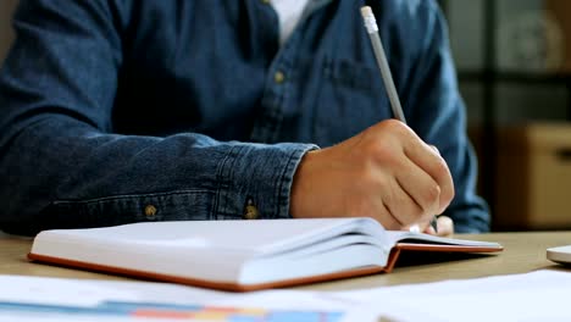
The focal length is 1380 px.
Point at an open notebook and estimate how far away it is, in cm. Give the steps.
Pixel: (240, 251)
Edges: (28, 255), (500, 248)
Span in pixels = sqrt((500 - 28)**2 + (255 - 248)**2) = 472 px
Physical span ~ 24.8 cm
Distance from the camera = focal length * physical span / span in pixels = 1380 * 24.8 / 472 = 72.5 cm
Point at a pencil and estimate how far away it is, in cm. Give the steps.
Pixel: (386, 79)
Edges: (366, 6), (434, 231)
Span in pixels = sqrt((434 - 366)**2 + (231 - 6)**2) = 235 px
Physical span ~ 15.1 cm
Distance from the camera = focal length * physical span / span in pixels = 1380 * 15.1 / 235 = 88.7 cm
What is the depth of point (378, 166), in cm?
83.9
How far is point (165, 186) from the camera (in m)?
0.889
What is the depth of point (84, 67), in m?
1.065
